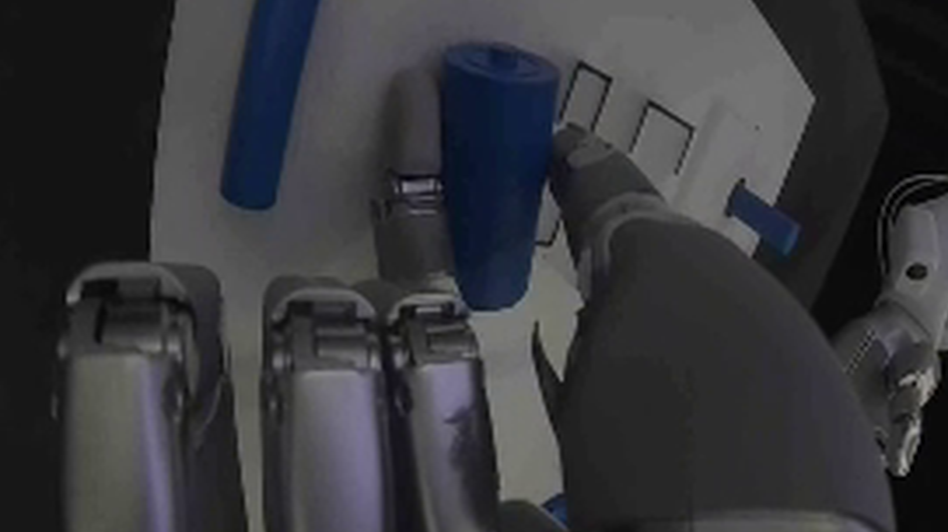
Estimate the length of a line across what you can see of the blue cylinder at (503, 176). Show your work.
Actual size ≈ 2.5 cm
Edges: (446, 176), (543, 176)
Apparent size = 543 − 446 = 97 px
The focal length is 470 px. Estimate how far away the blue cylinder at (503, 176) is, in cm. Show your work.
Distance = focal length × actual size / apparent size = 470 × 2.5 / 97 = 12.1 cm
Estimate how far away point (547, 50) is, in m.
0.154
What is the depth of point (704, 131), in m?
0.228
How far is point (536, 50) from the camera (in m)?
0.151
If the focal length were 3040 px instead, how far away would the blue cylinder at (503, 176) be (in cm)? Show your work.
Distance = focal length × actual size / apparent size = 3040 × 2.5 / 97 = 78.4 cm
